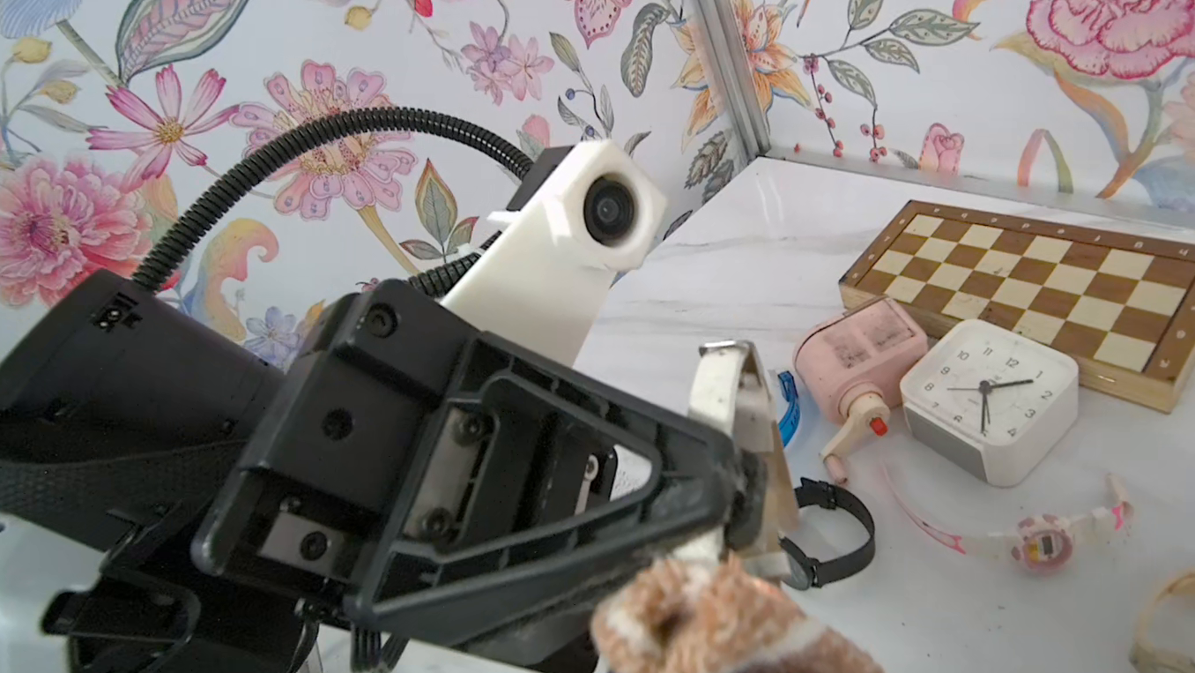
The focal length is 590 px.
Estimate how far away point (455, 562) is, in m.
0.11
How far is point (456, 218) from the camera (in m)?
0.68
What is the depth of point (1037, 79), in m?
0.54
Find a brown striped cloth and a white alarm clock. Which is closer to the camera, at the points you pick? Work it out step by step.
Brown striped cloth: pixel (699, 629), depth: about 7.9 cm
White alarm clock: pixel (992, 390), depth: about 39.3 cm
Compare the depths: 7.9 < 39.3
Closer to the camera: brown striped cloth
